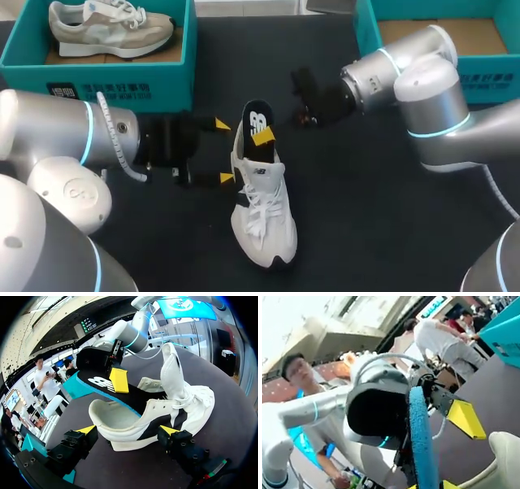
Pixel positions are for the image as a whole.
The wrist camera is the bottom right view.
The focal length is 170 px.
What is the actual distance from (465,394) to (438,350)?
5.133ft

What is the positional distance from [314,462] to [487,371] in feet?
6.787

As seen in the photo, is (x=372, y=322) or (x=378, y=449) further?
(x=372, y=322)

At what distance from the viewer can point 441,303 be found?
631.8 centimetres

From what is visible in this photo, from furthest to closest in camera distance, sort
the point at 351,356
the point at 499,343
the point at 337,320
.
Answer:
the point at 337,320 → the point at 351,356 → the point at 499,343

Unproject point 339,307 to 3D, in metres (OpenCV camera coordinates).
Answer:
(-2.100, -3.173, 5.406)

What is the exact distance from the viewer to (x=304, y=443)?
5.976 ft

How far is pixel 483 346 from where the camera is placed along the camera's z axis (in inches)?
90.17

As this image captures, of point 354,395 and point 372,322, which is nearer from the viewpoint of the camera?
point 354,395

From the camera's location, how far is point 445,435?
49.2 centimetres

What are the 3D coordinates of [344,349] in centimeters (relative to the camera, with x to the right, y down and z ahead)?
(-192.1, -173.8, 638.0)

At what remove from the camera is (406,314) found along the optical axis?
22.765ft

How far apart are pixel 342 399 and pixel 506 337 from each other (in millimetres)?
644

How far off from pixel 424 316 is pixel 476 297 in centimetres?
236.3

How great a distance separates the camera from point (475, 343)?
7.110ft

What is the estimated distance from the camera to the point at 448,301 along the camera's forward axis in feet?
20.201

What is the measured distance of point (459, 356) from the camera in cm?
197.3
